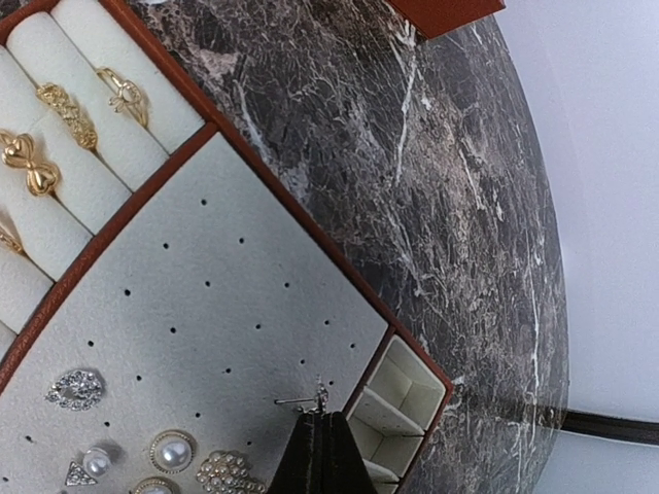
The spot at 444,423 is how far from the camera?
Around 19.1 cm.
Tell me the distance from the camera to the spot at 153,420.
About 7.2 cm from the camera.
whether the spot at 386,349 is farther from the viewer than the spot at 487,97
No
